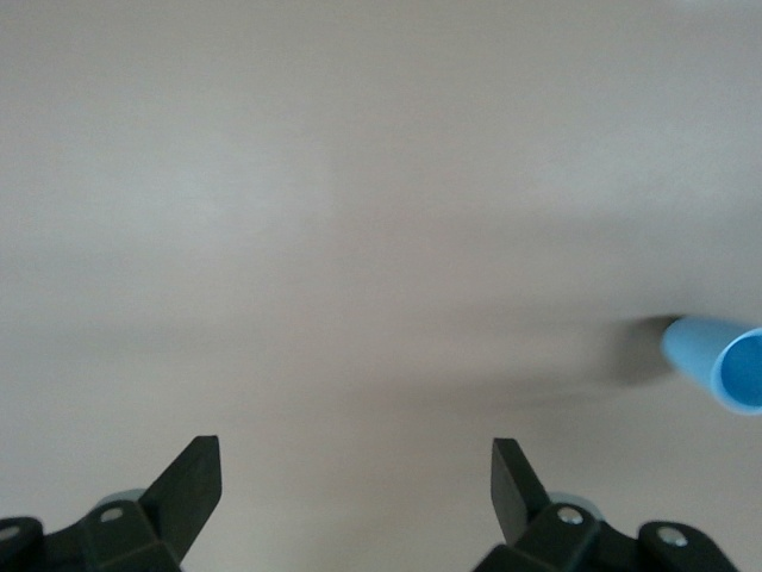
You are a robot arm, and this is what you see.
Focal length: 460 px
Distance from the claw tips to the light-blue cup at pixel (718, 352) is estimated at 401 millimetres.
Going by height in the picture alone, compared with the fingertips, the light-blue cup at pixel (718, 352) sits higher.
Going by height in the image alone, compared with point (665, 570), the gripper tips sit higher.
